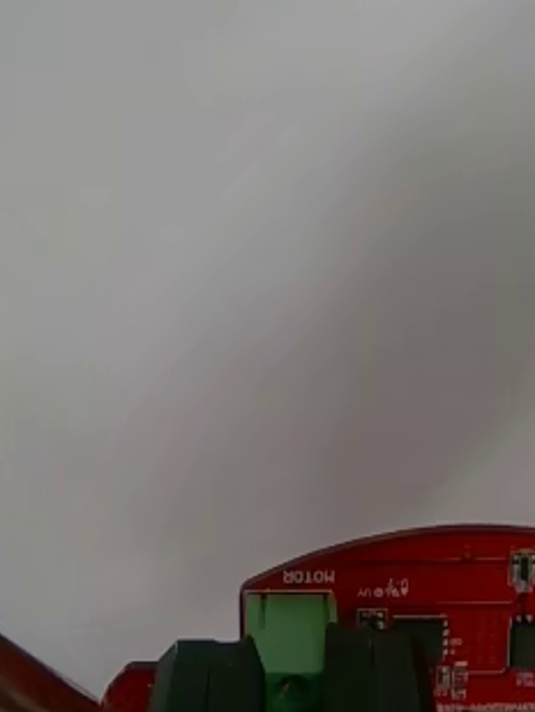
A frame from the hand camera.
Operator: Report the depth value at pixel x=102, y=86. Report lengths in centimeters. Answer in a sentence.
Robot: The z-distance from the camera to pixel x=102, y=86 is 13.5 cm.
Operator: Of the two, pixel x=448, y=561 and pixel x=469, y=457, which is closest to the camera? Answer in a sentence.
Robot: Of pixel x=448, y=561 and pixel x=469, y=457, the camera is closer to pixel x=448, y=561.
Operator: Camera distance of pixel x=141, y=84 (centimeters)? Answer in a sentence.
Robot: The scene depth at pixel x=141, y=84 is 13.5 cm.
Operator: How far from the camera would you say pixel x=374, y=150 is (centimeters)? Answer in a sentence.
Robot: The distance between the lens and pixel x=374, y=150 is 14.2 cm.
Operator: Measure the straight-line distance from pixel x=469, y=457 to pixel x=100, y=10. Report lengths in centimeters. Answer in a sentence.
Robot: The estimated distance from pixel x=100, y=10 to pixel x=469, y=457 is 9.8 cm.
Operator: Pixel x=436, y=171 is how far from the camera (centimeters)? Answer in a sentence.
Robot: In camera coordinates, pixel x=436, y=171 has a depth of 14.3 cm.
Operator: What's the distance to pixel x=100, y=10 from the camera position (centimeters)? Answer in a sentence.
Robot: The depth of pixel x=100, y=10 is 13.1 cm.
